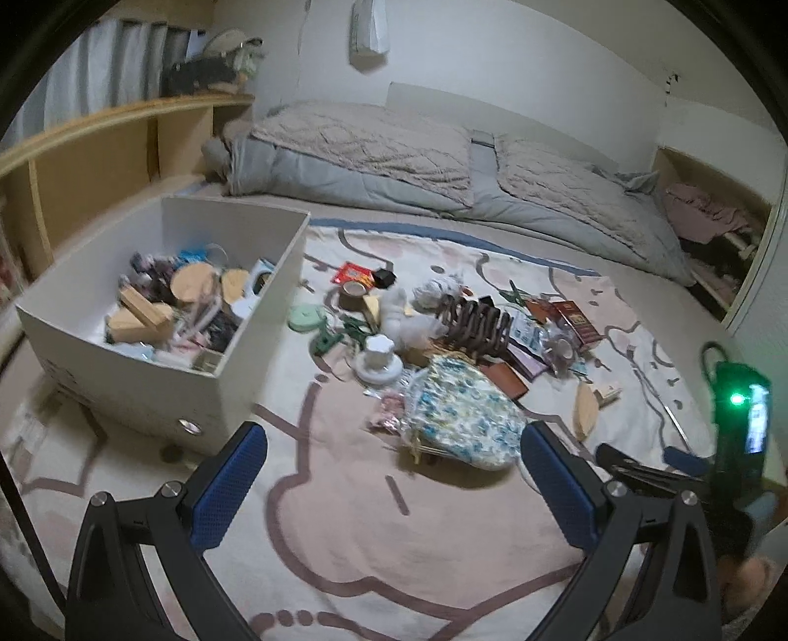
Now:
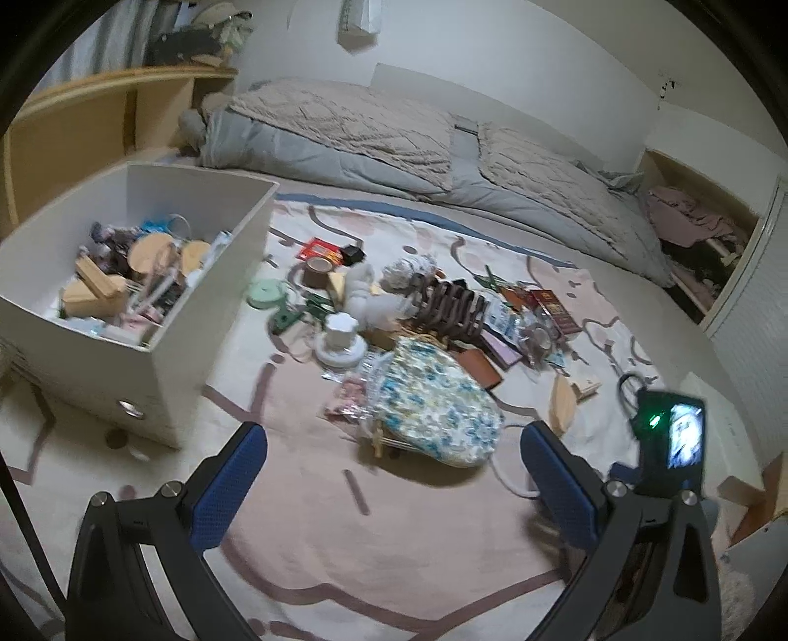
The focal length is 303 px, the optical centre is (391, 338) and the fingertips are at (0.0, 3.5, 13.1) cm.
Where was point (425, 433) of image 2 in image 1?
[458, 440]
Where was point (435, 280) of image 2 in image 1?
[462, 299]
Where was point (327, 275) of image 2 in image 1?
[362, 299]
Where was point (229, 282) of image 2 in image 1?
[275, 309]
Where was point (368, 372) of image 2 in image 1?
[405, 387]
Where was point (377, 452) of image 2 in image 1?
[416, 459]
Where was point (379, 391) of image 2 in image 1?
[417, 404]
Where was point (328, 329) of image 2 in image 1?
[367, 350]
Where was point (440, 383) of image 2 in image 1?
[471, 395]
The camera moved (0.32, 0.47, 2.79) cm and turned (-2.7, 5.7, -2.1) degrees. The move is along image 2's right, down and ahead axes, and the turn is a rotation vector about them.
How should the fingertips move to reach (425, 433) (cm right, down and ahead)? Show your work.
In image 1: (458, 440)
Lens distortion: small
Corrected for the turn = (458, 440) rotated by (2.7, -5.7, 2.1) degrees = (423, 425)
Disparity in y = 425 − 433 = -8 px, too small to triangulate
Depth by eye ≈ 20.5 cm
Right of the camera ≈ 2.4 cm
Down from the camera ≈ 6.6 cm
Offset = (right, down, depth) − fingertips = (2.4, 6.6, 20.5) − (0.0, 3.5, 13.1) = (2.4, 3.1, 7.4) cm
If I closed now, would that point be between the fingertips? no
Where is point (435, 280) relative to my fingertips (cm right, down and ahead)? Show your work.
In image 1: (462, 299)
Lens distortion: small
Corrected for the turn = (462, 299) rotated by (2.7, -5.7, 2.1) degrees = (433, 287)
Disparity in y = 287 − 280 = 7 px, too small to triangulate
Depth by eye ≈ 33.2 cm
Right of the camera = (x − centre x) × depth / focal length = (435 − 391) × 33.2 / 303 = 4.8 cm
Down from the camera = (y − centre y) × depth / focal length = (280 − 338) × 33.2 / 303 = -6.4 cm
Offset = (right, down, depth) − fingertips = (4.8, -6.4, 33.2) − (0.0, 3.5, 13.1) = (4.8, -9.9, 20.1) cm
If I closed now, would that point be between the fingertips? no
